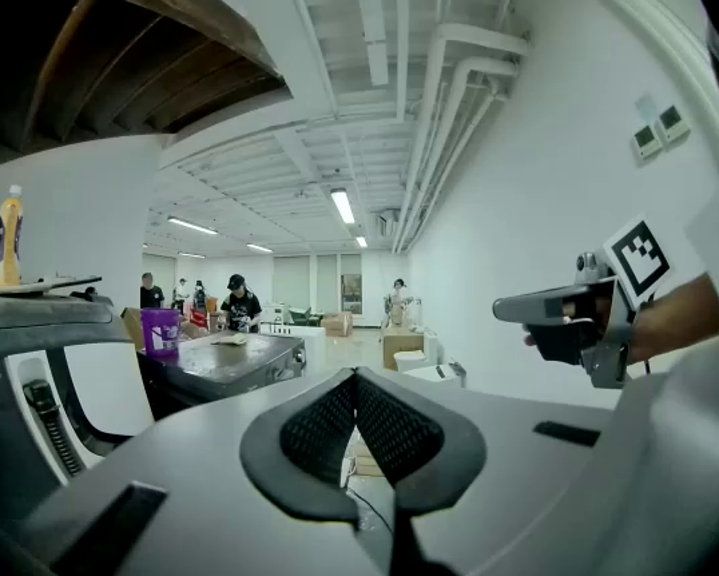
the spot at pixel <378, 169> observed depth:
93 inches
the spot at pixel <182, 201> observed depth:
103 inches
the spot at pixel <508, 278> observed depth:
48 inches
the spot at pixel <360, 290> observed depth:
199 inches
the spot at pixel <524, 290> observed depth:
41 inches
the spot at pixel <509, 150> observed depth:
38 inches
